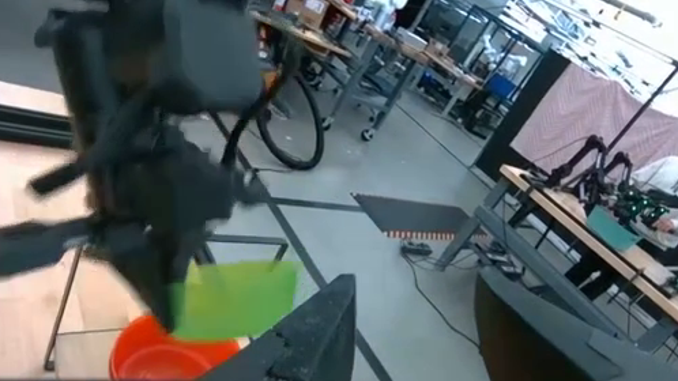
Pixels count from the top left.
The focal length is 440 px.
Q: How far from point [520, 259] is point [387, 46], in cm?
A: 206.3cm.
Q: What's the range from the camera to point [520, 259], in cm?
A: 247.5cm.
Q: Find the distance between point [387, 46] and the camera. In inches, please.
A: 143.2in.
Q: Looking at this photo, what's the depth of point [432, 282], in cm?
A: 263.0cm.
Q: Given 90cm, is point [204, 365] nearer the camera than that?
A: Yes.
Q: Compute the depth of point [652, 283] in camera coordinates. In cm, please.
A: 192.6cm.
